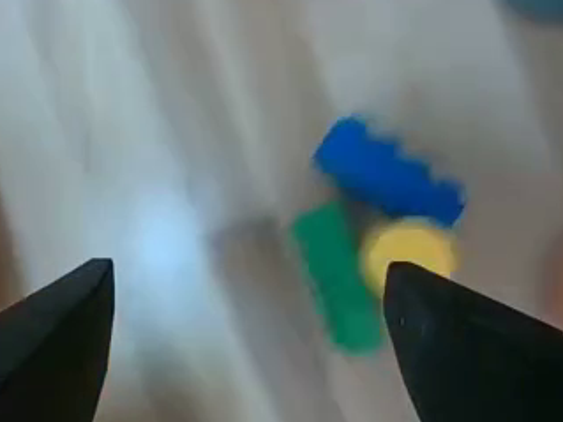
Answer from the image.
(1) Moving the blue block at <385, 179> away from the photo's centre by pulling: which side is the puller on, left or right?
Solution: Right.
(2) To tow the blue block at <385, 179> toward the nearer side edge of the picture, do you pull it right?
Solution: Yes.
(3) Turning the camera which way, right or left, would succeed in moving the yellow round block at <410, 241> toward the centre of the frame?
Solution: Right.
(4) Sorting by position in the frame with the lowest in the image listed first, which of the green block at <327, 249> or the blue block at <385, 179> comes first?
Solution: The green block.
